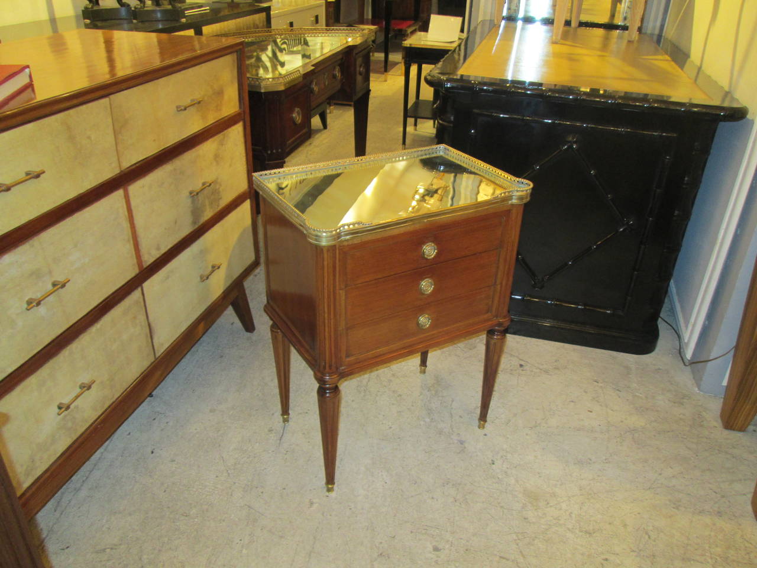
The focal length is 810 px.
Q: How long is the mirrored tabletop at (383, 190), as best you can tell? Answer in a sentence.
A: It measures roughly 58 centimetres.
Q: I'd like the distance from the camera to the drawer front at (413, 245). Tell me briefly.
A: Estimated at 166 centimetres.
Q: Can u tell how long the drawer front at (413, 245) is
Answer in a sentence.
A: It measures roughly 33 centimetres.
Q: Give the depth of the wooden table leg at (329, 422) relative to the camera. Tell me briefly.
A: 174 centimetres.
